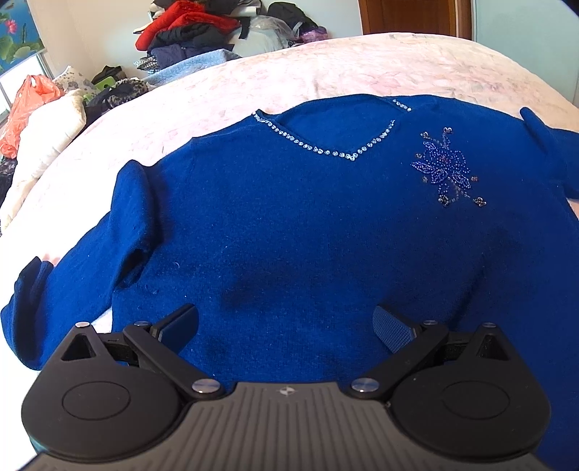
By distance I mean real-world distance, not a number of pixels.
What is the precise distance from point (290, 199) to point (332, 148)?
0.263 feet

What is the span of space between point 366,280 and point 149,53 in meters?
2.027

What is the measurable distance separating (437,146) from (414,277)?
155 mm

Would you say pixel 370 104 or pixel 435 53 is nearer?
pixel 370 104

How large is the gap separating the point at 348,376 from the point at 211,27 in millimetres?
1915

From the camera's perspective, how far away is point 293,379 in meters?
0.138

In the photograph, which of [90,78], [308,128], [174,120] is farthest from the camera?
[90,78]

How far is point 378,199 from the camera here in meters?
0.206

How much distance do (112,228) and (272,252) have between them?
0.645 ft

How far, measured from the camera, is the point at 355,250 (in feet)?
0.597

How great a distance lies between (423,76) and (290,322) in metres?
0.432

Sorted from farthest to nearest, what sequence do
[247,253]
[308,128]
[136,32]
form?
[136,32] > [308,128] > [247,253]

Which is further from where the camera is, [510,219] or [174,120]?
[174,120]

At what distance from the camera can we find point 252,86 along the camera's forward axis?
43.5cm

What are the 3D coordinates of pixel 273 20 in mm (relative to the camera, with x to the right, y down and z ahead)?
(-91, -1537, 1441)

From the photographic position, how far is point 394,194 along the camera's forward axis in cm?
20.6

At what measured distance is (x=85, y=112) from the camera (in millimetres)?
649

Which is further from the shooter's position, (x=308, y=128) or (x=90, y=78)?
(x=90, y=78)

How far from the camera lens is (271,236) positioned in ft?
0.674

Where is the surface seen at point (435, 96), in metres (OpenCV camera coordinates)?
(0.199, -0.193, 0.286)

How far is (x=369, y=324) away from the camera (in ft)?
0.487

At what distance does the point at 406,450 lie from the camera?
0.120ft

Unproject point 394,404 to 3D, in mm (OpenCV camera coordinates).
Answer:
(25, 37, 50)
